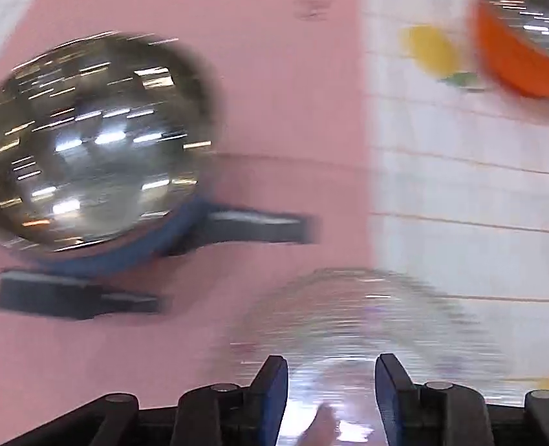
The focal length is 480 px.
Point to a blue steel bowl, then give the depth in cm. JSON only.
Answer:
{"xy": [88, 157], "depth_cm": 24.7}

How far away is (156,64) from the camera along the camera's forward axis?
251 millimetres

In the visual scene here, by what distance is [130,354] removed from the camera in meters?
0.239

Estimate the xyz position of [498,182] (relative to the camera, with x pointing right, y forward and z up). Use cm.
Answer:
(15.4, 30.9, 3.0)

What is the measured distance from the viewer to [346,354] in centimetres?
24.6

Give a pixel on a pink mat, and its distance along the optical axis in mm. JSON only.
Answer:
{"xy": [285, 101], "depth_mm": 328}

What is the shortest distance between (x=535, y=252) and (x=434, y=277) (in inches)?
3.10

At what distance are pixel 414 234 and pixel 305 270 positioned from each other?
0.235 ft

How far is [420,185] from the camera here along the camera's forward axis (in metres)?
0.302

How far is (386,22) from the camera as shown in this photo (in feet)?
1.263

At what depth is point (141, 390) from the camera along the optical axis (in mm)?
230

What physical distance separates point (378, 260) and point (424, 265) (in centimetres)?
2.8

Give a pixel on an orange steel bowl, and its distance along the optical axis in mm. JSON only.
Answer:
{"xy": [540, 27], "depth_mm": 347}

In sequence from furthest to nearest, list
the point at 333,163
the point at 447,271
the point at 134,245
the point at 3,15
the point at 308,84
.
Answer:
1. the point at 3,15
2. the point at 308,84
3. the point at 333,163
4. the point at 447,271
5. the point at 134,245

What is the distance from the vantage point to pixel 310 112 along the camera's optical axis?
0.325m

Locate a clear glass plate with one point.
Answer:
(352, 330)

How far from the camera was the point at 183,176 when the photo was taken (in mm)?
211

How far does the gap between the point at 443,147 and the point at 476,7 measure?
115 mm

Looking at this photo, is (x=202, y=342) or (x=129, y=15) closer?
(x=202, y=342)

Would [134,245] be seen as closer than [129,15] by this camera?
Yes

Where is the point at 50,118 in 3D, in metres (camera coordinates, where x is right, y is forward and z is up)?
(-0.124, 0.241, 0.058)
